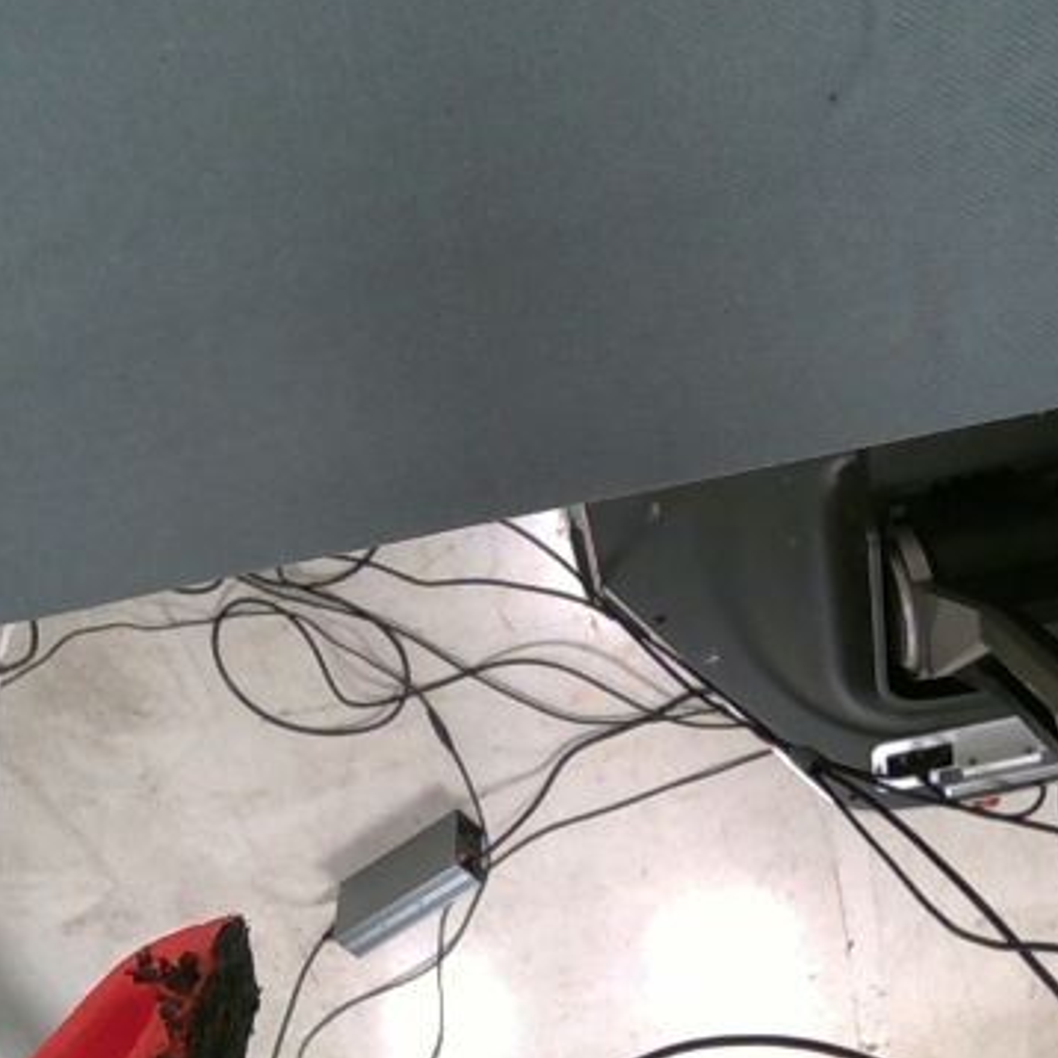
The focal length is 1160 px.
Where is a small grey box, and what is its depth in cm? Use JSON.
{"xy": [435, 867], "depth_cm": 151.4}
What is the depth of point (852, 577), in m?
0.96
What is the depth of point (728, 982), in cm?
184.6
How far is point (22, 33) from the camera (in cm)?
18.0
